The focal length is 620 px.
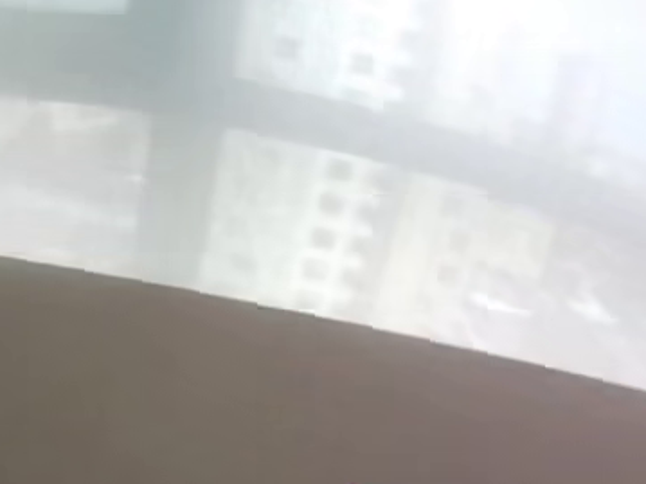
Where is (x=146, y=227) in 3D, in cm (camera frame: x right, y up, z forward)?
(-21.3, 2.0, 73.8)

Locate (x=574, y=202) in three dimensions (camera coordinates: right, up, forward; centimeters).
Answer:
(34.0, 6.2, 78.4)

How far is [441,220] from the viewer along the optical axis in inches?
30.54

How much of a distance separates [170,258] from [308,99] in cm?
25.8

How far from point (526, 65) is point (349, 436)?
1.735 ft

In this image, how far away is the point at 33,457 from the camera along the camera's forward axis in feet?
0.999

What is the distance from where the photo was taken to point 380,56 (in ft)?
2.321

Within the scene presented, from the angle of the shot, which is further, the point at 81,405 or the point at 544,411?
the point at 544,411

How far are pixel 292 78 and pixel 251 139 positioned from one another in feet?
0.287

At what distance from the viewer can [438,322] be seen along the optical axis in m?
0.818

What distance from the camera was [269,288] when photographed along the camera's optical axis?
0.778 m

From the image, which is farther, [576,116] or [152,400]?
[576,116]

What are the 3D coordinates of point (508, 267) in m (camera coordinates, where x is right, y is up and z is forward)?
(0.249, -0.026, 0.804)

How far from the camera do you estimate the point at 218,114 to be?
0.707m

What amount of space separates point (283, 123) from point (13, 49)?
0.332 metres

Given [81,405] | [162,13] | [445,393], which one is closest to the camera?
[81,405]

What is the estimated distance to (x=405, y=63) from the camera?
0.713 m

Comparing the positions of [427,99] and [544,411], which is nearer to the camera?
[544,411]

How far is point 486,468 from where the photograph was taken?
423mm

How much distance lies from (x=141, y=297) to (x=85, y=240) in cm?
24.2

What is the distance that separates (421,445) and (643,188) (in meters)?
0.571

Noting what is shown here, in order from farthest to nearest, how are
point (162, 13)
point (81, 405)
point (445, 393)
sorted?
1. point (162, 13)
2. point (445, 393)
3. point (81, 405)

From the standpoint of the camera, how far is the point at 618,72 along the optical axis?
2.426 feet
